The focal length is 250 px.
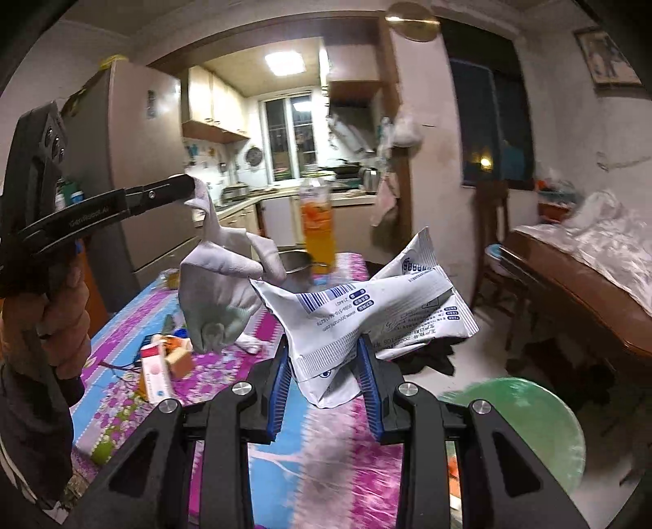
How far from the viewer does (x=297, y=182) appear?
3.322 metres

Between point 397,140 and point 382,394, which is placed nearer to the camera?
point 382,394

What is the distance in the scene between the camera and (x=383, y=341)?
5.47 inches

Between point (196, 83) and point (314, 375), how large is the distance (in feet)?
8.105

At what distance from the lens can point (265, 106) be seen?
2.913m

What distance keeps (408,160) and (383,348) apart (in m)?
1.402

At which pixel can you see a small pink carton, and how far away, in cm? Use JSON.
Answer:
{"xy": [155, 377], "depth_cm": 30.4}

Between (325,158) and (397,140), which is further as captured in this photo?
(325,158)

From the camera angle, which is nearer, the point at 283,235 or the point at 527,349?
the point at 527,349

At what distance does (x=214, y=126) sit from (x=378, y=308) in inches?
100.92

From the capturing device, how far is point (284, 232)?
124.19 inches

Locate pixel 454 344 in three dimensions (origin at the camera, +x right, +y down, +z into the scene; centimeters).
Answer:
(78.3, 41.0, 133.9)

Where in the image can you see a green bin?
(526, 423)

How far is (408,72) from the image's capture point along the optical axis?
40.65 inches

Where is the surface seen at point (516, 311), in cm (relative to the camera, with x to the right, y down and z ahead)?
(104.5, 18.5, 107.0)

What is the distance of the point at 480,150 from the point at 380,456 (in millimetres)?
1753

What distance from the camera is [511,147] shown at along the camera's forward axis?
4.160 ft

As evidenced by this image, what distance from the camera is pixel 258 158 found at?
10.343 feet

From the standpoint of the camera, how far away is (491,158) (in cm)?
129.6

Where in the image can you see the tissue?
(220, 301)
